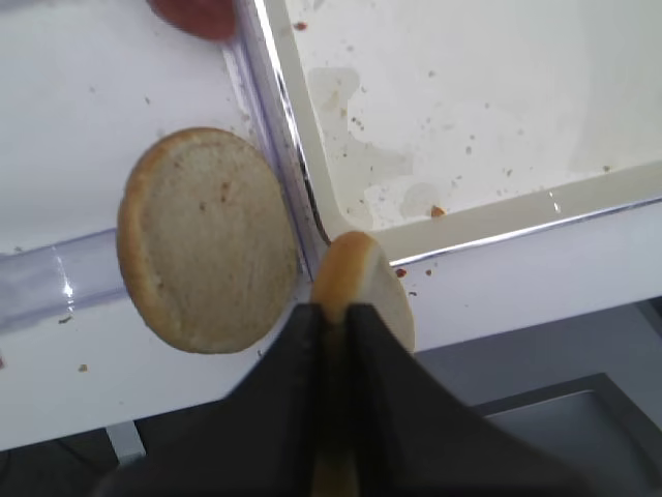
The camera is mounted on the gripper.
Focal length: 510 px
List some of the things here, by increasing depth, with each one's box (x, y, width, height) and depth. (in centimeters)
- bread roll half: [117, 128, 180, 225], 18.7 cm
- white tray: [0, 0, 281, 450], 22.8 cm
- clear plastic tray: [0, 0, 283, 330], 22.9 cm
- white tray: [264, 0, 398, 263], 23.6 cm

